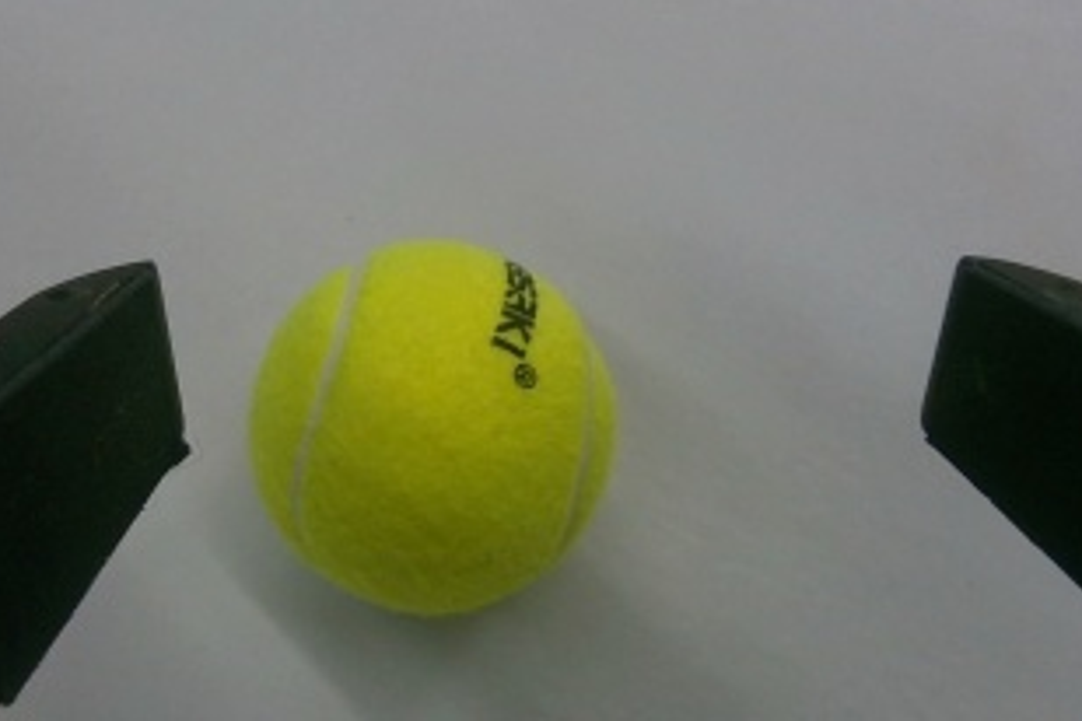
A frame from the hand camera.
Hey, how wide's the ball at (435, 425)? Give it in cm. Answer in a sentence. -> Edge to edge, the ball at (435, 425) spans 6.1 cm.
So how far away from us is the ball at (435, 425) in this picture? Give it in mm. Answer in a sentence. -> The ball at (435, 425) appears at a camera distance of 111 mm.
